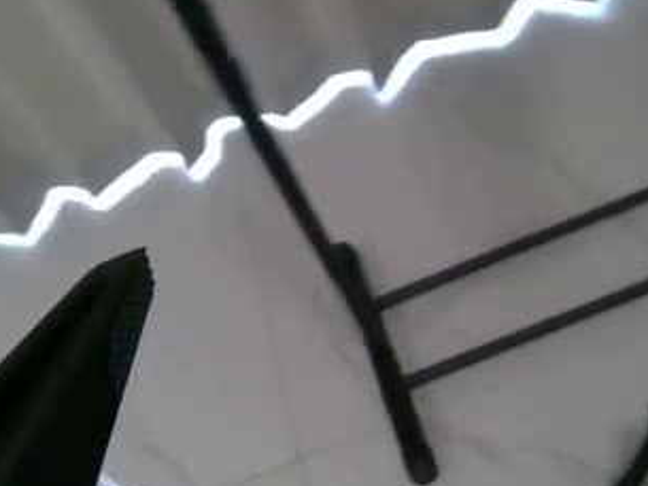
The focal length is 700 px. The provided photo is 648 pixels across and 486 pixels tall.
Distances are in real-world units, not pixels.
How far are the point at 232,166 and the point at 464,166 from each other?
391mm

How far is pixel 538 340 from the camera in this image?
0.893 meters

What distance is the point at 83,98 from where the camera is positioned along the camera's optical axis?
114.7 centimetres

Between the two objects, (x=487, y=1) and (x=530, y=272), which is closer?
(x=530, y=272)

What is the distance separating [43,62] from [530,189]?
0.764 m

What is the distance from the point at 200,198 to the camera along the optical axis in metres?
1.171

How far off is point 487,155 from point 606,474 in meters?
0.518

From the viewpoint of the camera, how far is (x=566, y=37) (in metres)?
1.169

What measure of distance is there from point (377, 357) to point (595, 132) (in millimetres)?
500

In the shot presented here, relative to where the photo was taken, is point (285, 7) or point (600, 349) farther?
point (285, 7)

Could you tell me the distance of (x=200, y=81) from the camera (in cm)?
118.1

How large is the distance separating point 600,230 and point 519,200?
0.414 feet

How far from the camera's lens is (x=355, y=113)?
3.902 feet

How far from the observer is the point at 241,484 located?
88.0 cm

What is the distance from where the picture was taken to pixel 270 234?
3.609 ft

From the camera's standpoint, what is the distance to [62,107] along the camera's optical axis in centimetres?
114.2

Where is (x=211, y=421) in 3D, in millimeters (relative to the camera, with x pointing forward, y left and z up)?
(943, 154, -246)

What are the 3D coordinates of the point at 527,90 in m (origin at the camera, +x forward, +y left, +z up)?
(1.130, -0.333, 0.249)

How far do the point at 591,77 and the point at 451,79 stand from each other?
0.743 ft

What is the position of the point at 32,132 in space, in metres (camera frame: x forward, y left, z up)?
(1.157, 0.473, 0.178)
